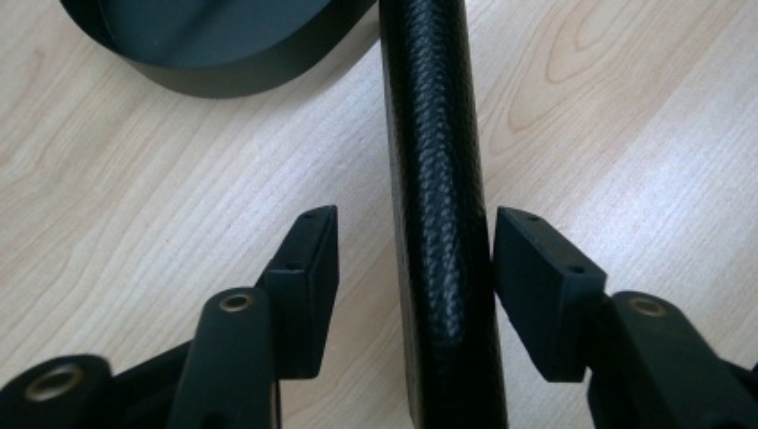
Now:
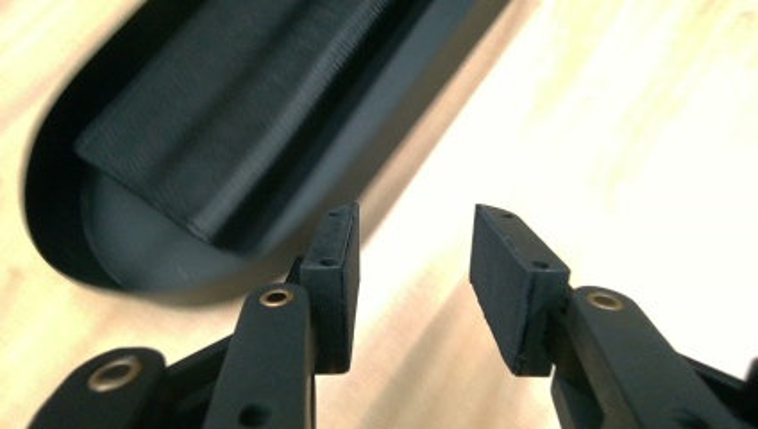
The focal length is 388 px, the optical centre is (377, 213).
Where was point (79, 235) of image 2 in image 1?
[99, 24]
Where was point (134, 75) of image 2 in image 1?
out of view
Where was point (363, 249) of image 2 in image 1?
[356, 63]
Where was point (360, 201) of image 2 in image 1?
[357, 23]
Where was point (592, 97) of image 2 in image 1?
out of view
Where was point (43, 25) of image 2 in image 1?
out of view
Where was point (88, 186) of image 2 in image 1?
out of view
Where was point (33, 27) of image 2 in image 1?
out of view
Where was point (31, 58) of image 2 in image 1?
out of view
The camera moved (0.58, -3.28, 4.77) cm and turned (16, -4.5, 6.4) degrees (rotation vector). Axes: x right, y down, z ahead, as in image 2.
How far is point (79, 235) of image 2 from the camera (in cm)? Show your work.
In image 1: (99, 24)
Lens distortion: small
With the camera's turn undone = (99, 24) rotated by (-16, 4.5, -6.4) degrees = (150, 176)
Shift in x = 150 − 79 = 71 px
Pixels from centre = 150 − 377 = -227 px
Depth = (focal length × move right − pixels from centre × move ahead) / shift = (388 × 0.58 − (-227) × 4.77) / 71 = (225.04 − (-1082.79)) / 71 = 1307.83 / 71 = 18.4 cm
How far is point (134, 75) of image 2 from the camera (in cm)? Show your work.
In image 1: out of view, so can't triangulate
Estimated depth ≈ 20.8 cm
